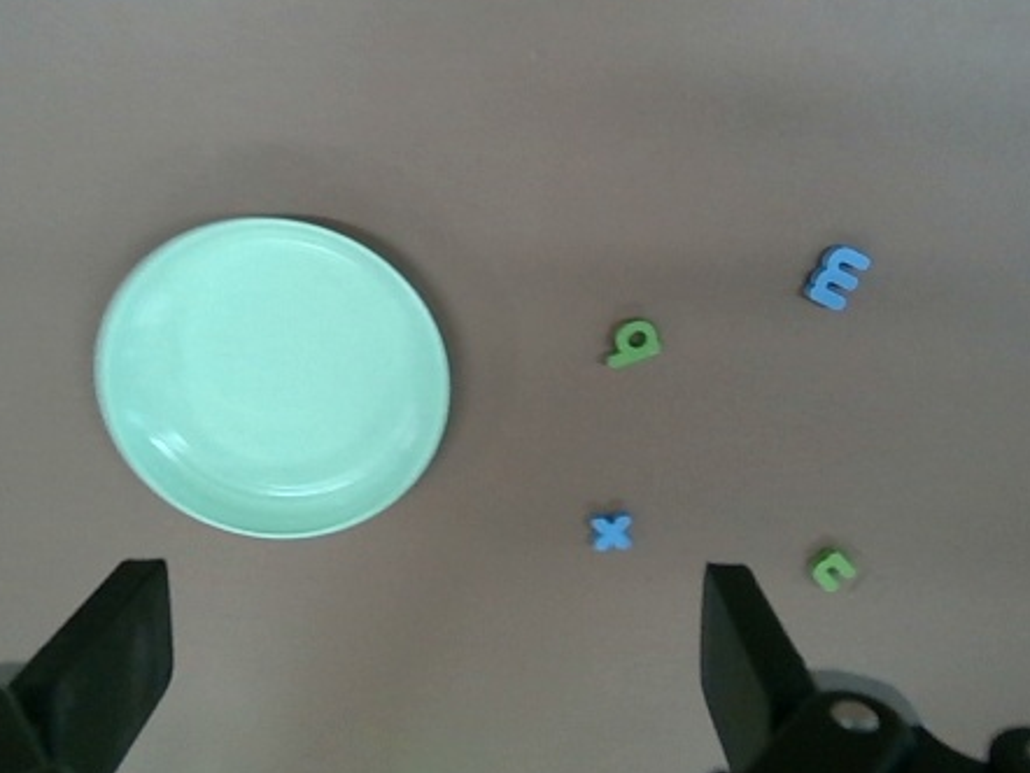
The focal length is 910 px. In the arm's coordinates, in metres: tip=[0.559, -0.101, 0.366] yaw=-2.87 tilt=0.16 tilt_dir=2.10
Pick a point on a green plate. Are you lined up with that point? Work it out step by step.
Green plate: at (269, 357)
Where the gripper would land: (446, 226)
Gap right in the image ≈ -0.108 m
Gap up in the image ≈ -0.076 m
Image right, in the arm's axes = (cos(yaw), sin(yaw)) = (cos(-2.87), sin(-2.87)) = (-0.963, -0.268)
Image up, in the arm's axes = (-sin(yaw), cos(yaw)) = (0.268, -0.963)
Move = gap right · image right + gap up · image up = -0.108 · (-0.963, -0.268) + (-0.076) · (0.268, -0.963) = (0.084, 0.102) m
Target = tip + move = (0.559, -0.101) + (0.084, 0.102) = (0.643, 0.001) m
Length of the move = √(0.084² + 0.102²) = 0.132 m
Lined up (within 0.02 m)? 0.132 ≥ 0.02, so no
